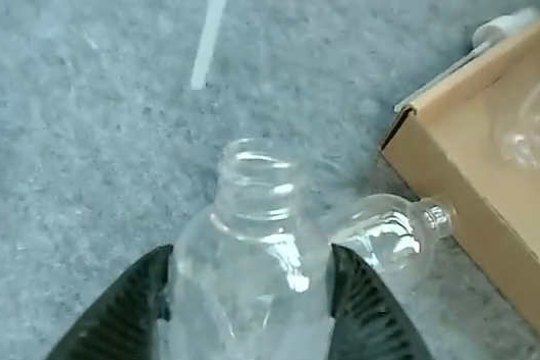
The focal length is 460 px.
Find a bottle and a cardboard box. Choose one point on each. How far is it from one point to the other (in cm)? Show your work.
Bottle: pixel (251, 272), depth: about 11.8 cm
Cardboard box: pixel (518, 245), depth: about 19.5 cm
Offset in the image plane: about 11.0 cm
Depth offset = 19.5 - 11.8 = 7.7 cm
Straight-line distance = sqrt(offset in the image plane^2 + depth offset^2) = sqrt(11.0^2 + 7.7^2) = 13.4 cm
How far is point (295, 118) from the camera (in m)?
0.25
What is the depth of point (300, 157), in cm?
24.2
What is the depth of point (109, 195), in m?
0.22
